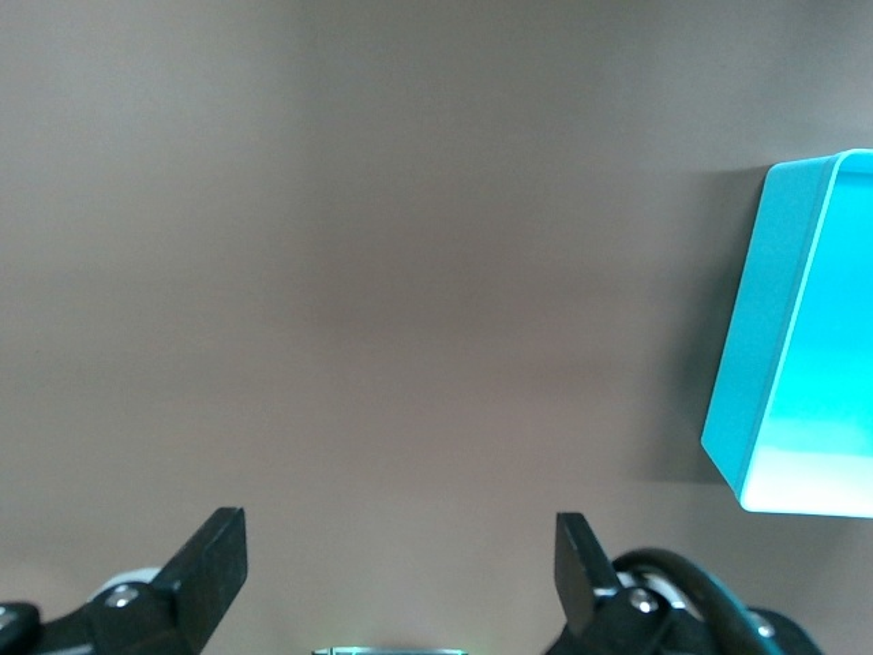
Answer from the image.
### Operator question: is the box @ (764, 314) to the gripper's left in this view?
no

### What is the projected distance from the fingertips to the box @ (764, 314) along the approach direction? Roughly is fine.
roughly 32 centimeters

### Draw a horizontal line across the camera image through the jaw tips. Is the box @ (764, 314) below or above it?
above

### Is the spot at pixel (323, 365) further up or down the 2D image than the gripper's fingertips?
up

